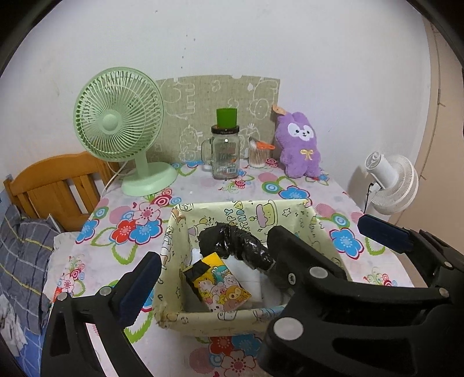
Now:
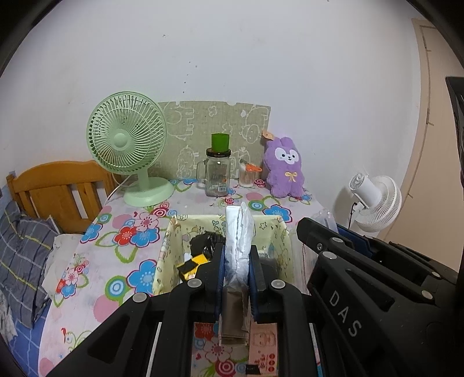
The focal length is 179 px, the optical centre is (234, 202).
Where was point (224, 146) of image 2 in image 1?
[231, 121]
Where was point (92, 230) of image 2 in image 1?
[88, 227]
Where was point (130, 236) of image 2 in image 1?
[129, 232]
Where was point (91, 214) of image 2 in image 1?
[90, 208]
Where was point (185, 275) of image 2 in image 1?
[194, 283]
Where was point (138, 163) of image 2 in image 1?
[133, 147]
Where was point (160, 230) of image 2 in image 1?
[162, 221]
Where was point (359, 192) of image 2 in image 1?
[376, 172]
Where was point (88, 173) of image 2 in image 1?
[83, 166]
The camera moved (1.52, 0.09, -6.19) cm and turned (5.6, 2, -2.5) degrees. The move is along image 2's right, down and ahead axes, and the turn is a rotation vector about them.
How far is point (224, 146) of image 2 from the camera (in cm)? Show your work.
Match in image 1: (231, 121)
Lens distortion: too large to triangulate
Depth by eye ≈ 48.5 cm
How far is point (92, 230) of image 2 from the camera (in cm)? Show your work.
Match in image 1: (88, 227)
Lens distortion: too large to triangulate
Depth by eye ≈ 36.3 cm
